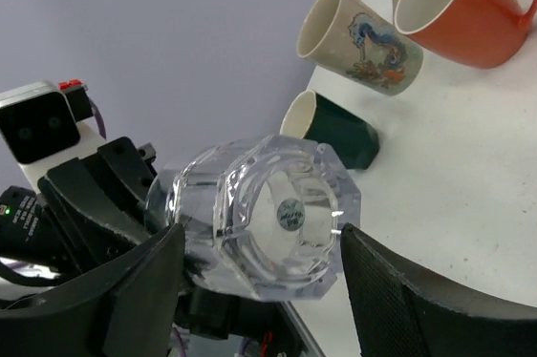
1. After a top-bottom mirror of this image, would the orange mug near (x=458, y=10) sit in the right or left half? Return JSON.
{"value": "right"}
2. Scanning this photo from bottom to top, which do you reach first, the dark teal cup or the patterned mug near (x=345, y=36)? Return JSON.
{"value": "the dark teal cup"}
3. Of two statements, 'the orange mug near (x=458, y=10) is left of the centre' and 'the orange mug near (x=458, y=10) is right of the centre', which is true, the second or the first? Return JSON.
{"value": "the second"}
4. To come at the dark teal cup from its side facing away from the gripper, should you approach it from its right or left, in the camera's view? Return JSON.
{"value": "right"}
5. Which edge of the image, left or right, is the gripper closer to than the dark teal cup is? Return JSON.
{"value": "left"}
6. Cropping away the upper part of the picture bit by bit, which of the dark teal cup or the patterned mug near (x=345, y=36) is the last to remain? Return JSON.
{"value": "the dark teal cup"}
